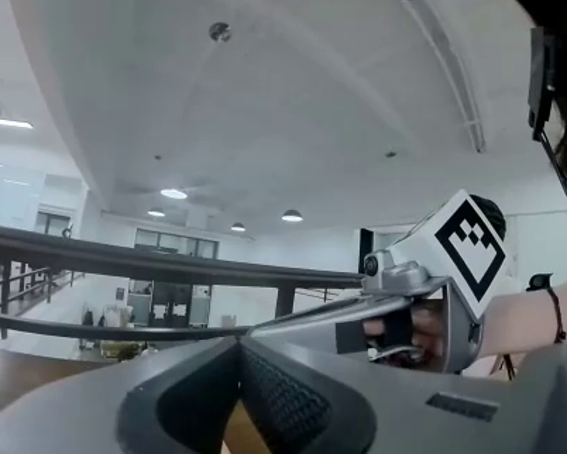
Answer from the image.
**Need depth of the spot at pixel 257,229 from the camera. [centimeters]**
688.3 centimeters.

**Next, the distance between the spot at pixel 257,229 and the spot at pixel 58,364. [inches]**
It's about 262.4 inches.

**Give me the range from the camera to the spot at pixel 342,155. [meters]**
Roughly 3.978 meters from the viewpoint.

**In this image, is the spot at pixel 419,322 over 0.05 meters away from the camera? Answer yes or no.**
Yes

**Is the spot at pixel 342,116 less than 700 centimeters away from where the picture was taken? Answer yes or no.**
Yes

